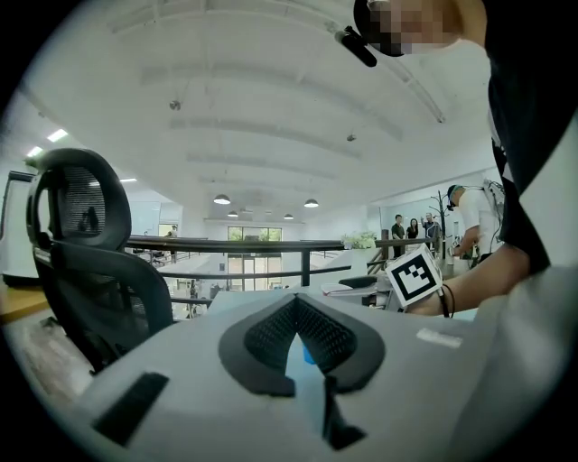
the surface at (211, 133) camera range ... 2.8 meters
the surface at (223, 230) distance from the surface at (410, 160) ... 7.8 meters
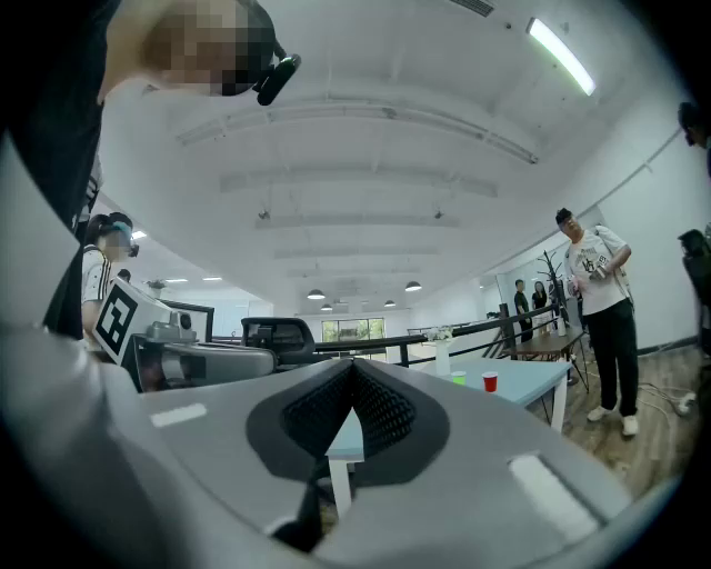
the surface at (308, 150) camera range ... 2.2 meters
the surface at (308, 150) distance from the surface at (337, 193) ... 1.1 meters
